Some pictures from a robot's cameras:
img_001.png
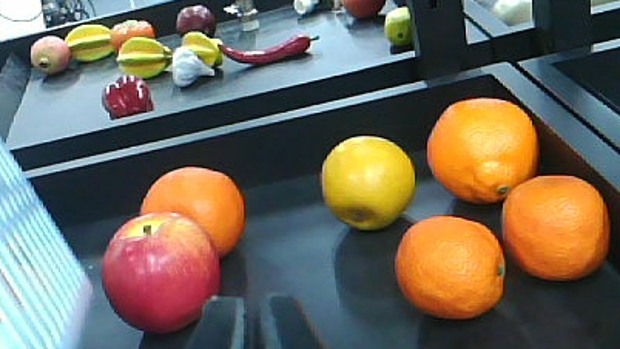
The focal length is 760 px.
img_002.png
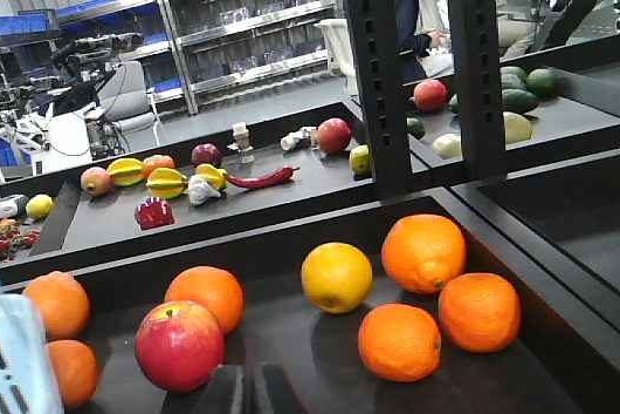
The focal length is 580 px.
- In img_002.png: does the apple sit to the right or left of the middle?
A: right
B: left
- B: left
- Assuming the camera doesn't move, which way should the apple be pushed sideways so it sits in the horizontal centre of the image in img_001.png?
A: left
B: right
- B: right
